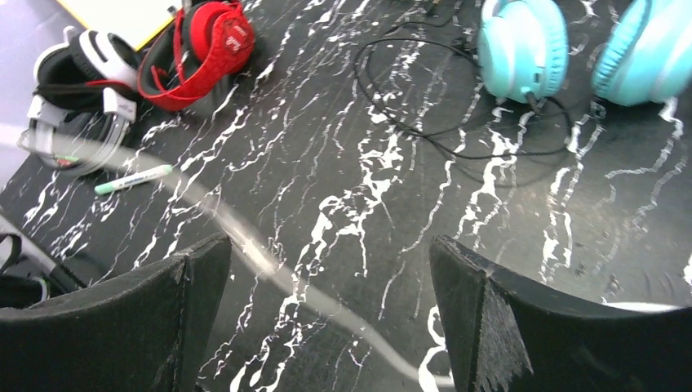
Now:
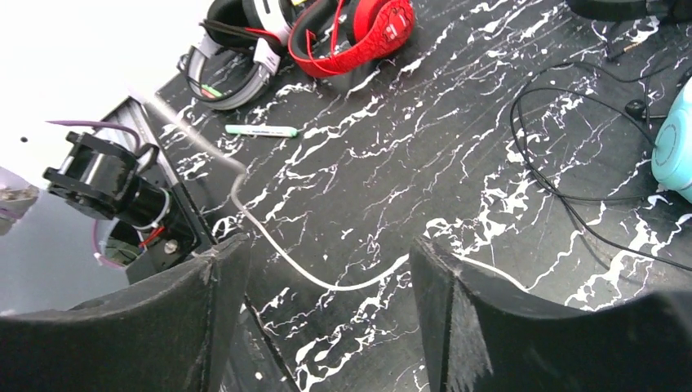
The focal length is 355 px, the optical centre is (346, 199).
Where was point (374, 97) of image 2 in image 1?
[239, 110]
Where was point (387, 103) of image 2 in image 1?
[252, 111]
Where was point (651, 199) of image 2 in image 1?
[495, 112]
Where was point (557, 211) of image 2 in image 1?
[428, 150]
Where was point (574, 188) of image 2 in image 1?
[435, 125]
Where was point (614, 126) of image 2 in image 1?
[449, 64]
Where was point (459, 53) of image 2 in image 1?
[305, 47]
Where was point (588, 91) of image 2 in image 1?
[420, 43]
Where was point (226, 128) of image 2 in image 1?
[96, 190]
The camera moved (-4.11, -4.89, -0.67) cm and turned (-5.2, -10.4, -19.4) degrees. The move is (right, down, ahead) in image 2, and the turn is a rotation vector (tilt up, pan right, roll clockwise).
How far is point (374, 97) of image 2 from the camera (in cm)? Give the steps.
In image 1: (239, 110)
Lens distortion: small
With the camera's turn undone = (239, 110) rotated by (5.2, 10.4, 19.4) degrees = (344, 58)
Parallax in y = 58 − 97 = -39 px
Pixels from centre = 58 − 199 = -141 px
Depth = (focal length × move down − pixels from centre × move ahead) / parallax = (355 × (-4.89) − (-141) × (-0.67)) / (-39) = (-1735.95 − 94.47) / (-39) = -1830.42 / (-39) = 46.9 cm
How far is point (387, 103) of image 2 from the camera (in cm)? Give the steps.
In image 1: (252, 111)
Lens distortion: small
With the camera's turn undone = (252, 111) rotated by (5.2, 10.4, 19.4) degrees = (355, 63)
Parallax in y = 63 − 103 = -40 px
Pixels from centre = 63 − 199 = -136 px
Depth = (focal length × move down − pixels from centre × move ahead) / parallax = (355 × (-4.89) − (-136) × (-0.67)) / (-40) = (-1735.95 − 91.12) / (-40) = -1827.07 / (-40) = 45.7 cm
